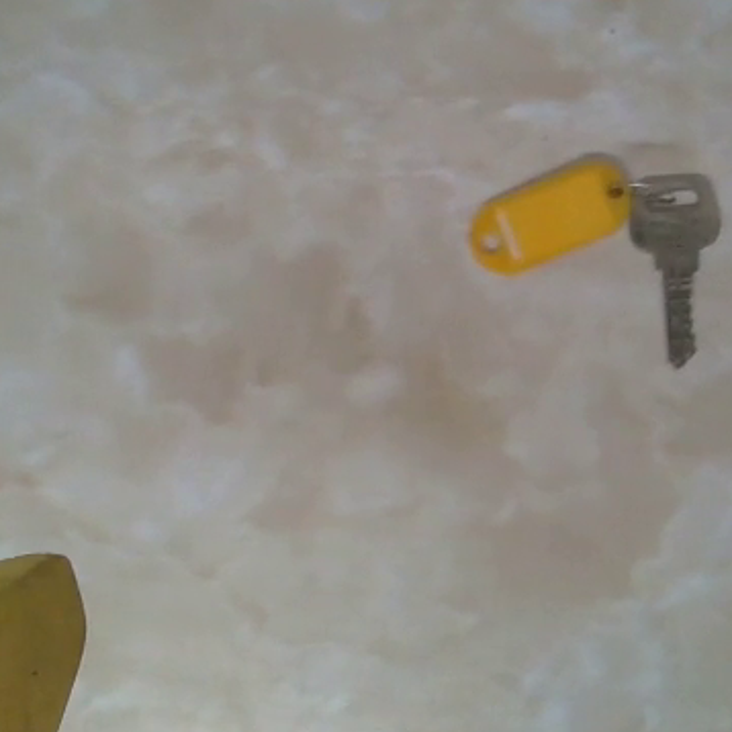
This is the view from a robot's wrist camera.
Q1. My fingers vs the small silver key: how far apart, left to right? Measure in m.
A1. right by 0.067 m

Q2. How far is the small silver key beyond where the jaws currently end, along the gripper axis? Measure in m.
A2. 0.150 m

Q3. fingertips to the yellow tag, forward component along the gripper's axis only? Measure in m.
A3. 0.152 m

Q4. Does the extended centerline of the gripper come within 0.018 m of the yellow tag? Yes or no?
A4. no

